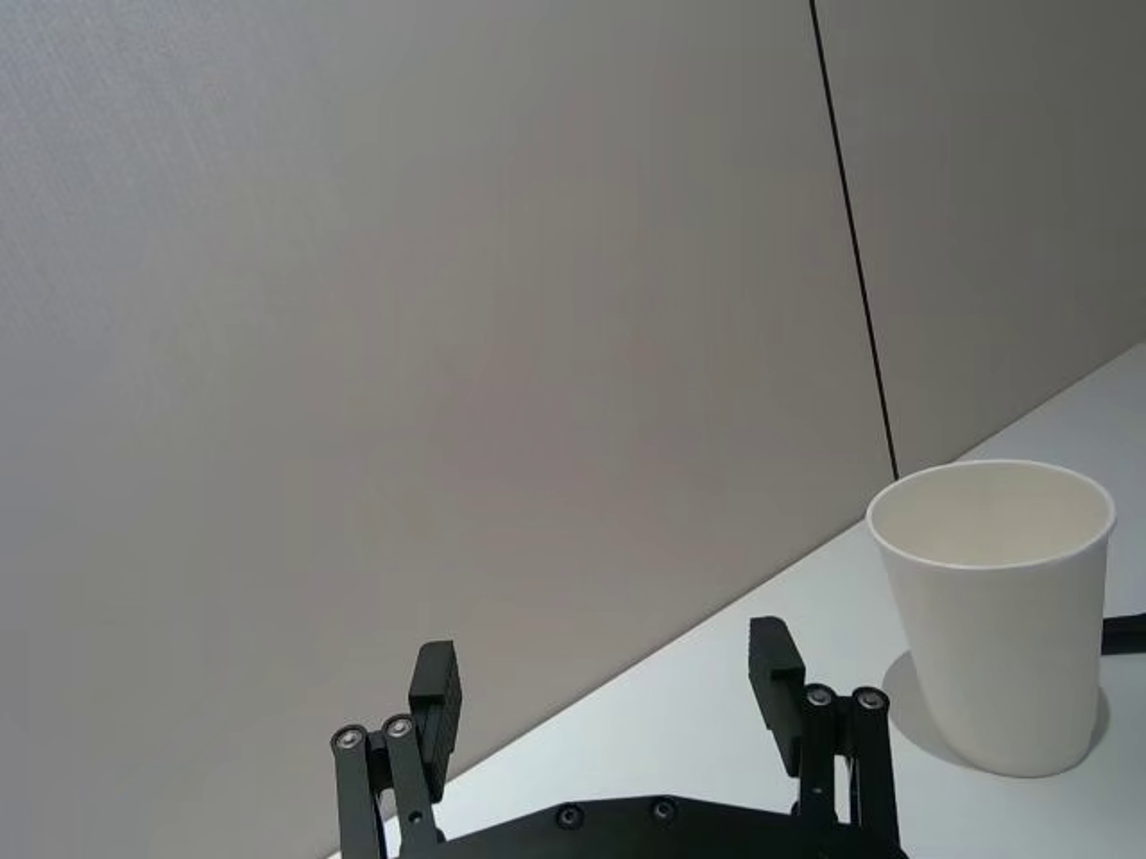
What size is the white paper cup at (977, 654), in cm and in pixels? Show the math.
Actual size ~ 12.6 cm
Edge pixels: (968, 761), (995, 460)
Apparent size = sqrt((995 - 968)**2 + (761 - 460)**2) = 302 px
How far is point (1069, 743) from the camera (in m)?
0.278
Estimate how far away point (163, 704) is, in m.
0.317
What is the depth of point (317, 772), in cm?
35.3
